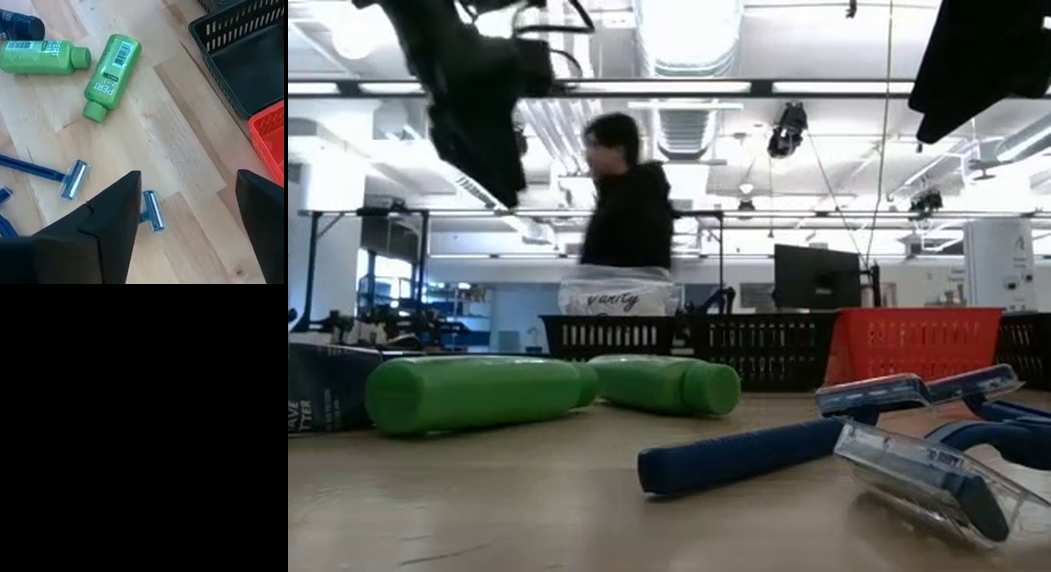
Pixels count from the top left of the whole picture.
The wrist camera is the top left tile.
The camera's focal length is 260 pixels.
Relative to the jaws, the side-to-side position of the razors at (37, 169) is 149 mm to the left.
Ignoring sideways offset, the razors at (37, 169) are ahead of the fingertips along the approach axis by 143 mm.
